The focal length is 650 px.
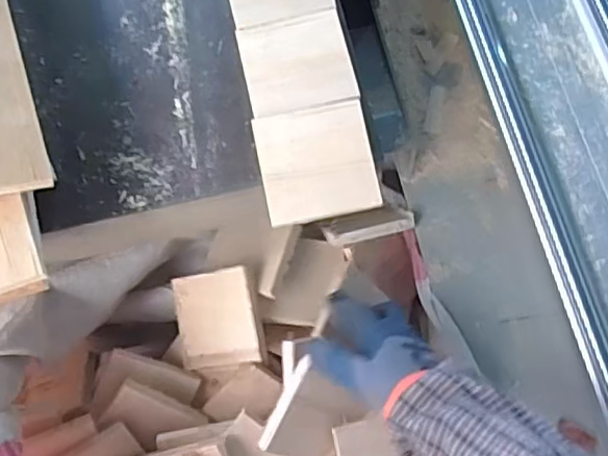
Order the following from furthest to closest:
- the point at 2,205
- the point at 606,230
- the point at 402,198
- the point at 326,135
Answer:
the point at 402,198 > the point at 606,230 > the point at 326,135 > the point at 2,205

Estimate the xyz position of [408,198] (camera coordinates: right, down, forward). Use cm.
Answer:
(11.1, -3.1, 68.7)

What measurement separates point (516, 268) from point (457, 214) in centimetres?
8.0

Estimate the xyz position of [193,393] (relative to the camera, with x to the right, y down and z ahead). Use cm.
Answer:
(-10.8, 16.1, 63.9)

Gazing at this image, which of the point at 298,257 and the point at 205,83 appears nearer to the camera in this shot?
the point at 205,83

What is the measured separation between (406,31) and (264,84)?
0.280m

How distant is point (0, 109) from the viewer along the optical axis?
483 millimetres

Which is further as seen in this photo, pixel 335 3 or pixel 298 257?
pixel 298 257

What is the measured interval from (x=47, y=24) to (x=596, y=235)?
0.539 meters

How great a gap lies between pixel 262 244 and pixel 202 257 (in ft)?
0.259

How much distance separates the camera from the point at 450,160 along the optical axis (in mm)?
694

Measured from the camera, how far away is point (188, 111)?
0.557m

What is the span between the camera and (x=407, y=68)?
2.429ft

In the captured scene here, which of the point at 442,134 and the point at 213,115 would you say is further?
the point at 442,134

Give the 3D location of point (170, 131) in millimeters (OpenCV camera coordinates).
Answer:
(-113, -81, 551)

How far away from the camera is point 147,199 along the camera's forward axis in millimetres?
532

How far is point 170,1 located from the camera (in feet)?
1.961

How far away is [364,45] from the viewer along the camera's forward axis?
66.6cm

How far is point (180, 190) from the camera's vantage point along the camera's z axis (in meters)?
0.533

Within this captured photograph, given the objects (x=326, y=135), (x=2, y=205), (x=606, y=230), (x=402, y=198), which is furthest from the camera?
(x=402, y=198)

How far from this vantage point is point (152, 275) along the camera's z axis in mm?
683

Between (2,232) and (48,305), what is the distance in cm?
13.7

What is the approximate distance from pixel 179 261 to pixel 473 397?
35.0 centimetres
